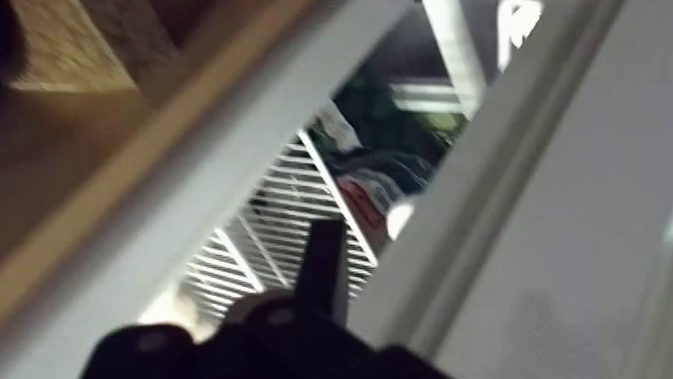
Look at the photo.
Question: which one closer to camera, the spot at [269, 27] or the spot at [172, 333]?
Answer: The spot at [172, 333] is in front.

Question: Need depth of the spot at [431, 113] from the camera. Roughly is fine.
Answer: About 1100 millimetres.

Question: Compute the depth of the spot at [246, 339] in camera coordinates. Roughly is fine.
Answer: Depth: 115 millimetres.

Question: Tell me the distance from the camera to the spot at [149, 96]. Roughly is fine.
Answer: About 433 millimetres from the camera.

